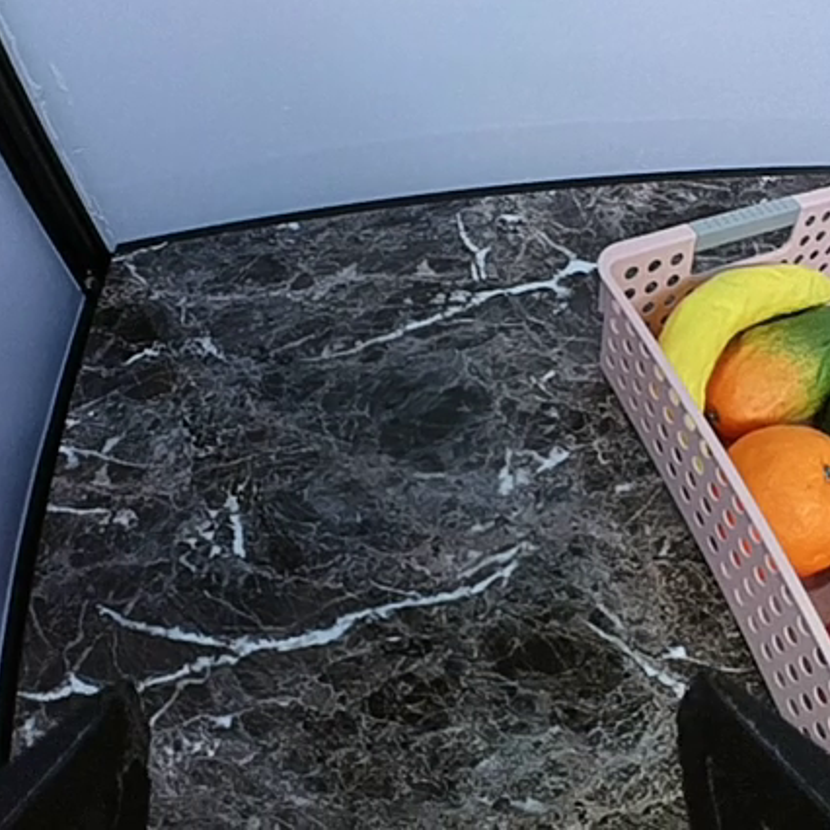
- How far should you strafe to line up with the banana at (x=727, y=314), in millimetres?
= right: 163
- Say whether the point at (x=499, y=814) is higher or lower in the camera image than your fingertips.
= lower
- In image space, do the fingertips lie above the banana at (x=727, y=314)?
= no
